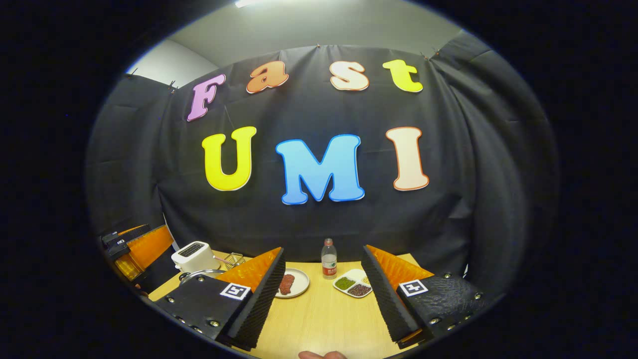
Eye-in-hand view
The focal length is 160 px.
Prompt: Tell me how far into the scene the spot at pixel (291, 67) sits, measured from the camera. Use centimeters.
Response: about 62.1cm

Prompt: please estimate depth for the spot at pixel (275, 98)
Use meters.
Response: about 0.640m

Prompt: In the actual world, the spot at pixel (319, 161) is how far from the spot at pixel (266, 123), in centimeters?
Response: about 31.5cm

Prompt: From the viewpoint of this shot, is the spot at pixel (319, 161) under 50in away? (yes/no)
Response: yes

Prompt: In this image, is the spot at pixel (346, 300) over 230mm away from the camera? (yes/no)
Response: yes

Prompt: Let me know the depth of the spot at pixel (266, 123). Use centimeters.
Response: about 65.3cm

